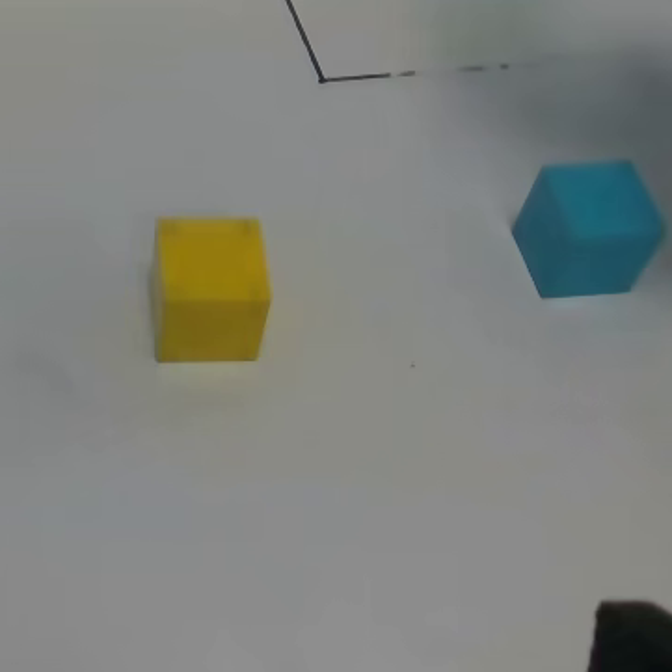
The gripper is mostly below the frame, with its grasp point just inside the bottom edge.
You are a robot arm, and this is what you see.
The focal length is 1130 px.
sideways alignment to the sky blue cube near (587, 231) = 0.153 m to the right
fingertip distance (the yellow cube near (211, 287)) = 0.294 m
